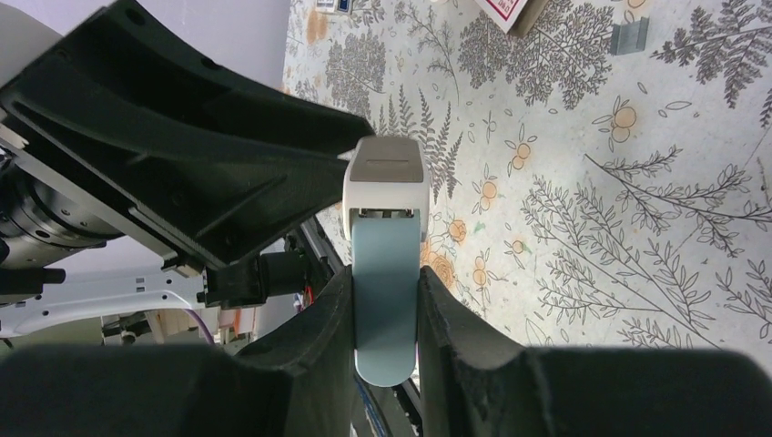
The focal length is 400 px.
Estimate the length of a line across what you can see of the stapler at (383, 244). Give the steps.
Physical size ≈ 8.9 cm
Edges: (377, 385), (389, 137)
Size in the image = √((389 - 377)² + (385 - 137)²) = 248 px
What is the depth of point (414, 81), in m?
0.331
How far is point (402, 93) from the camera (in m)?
0.347
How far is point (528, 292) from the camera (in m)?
0.240
